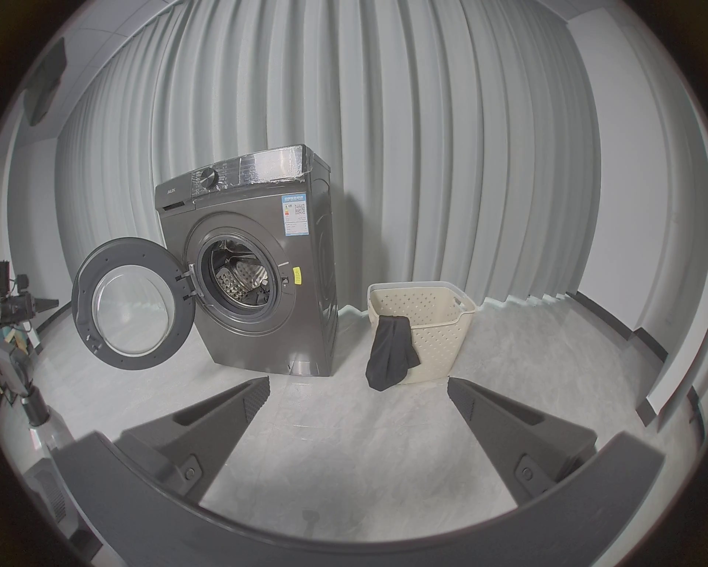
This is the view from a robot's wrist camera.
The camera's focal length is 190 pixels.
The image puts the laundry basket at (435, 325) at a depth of 59.9 cm.
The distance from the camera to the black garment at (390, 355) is 57.0 cm.
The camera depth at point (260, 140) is 82.8 cm.
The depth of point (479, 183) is 89.8 cm.
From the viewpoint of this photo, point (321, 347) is 68.2 cm away.
